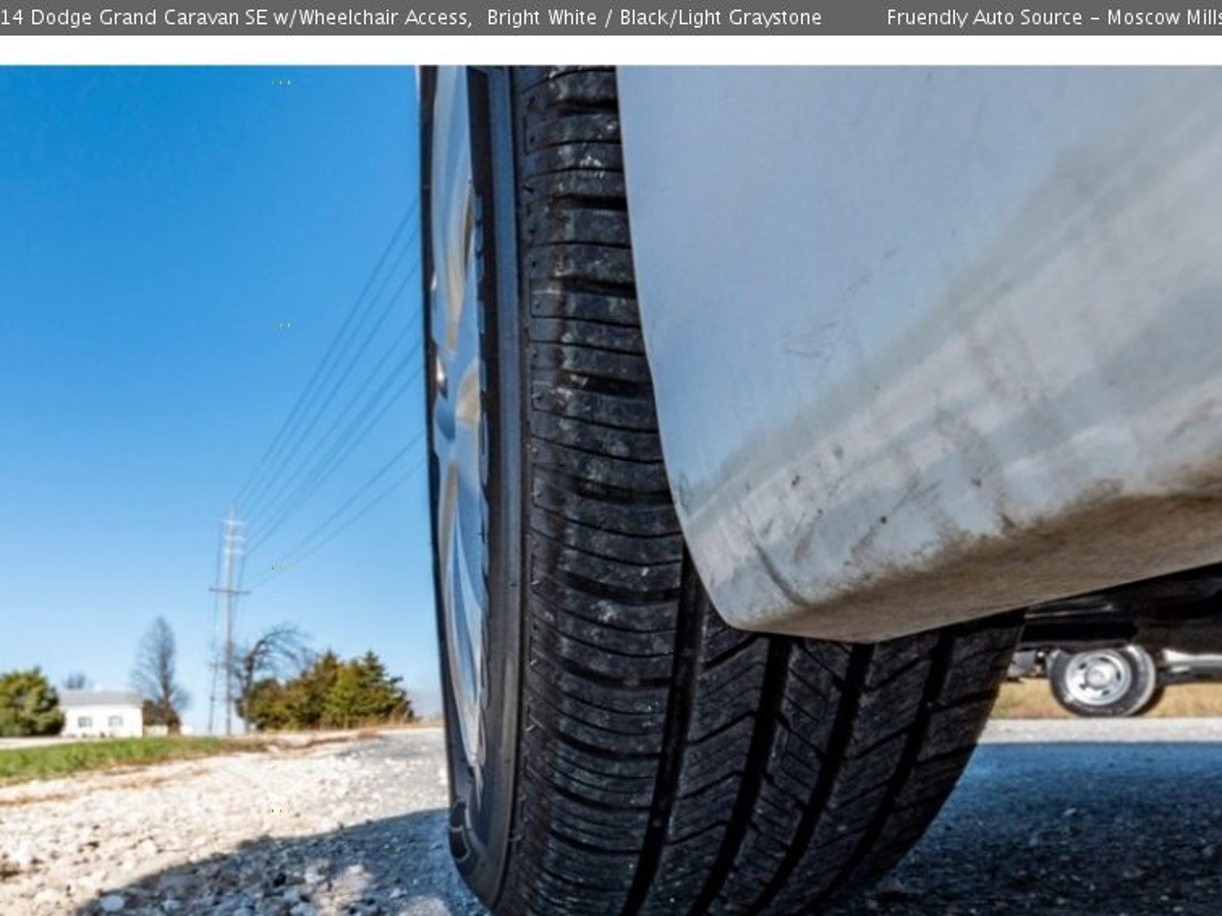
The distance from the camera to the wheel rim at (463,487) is 81.5 centimeters.
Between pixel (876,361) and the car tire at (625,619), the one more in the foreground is pixel (876,361).
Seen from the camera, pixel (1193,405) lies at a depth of 31.6 centimeters.
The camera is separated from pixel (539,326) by 59.2 centimeters.
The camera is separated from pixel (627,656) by 62.9 centimeters.
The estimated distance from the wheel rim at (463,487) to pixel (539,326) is 25.1 centimeters.
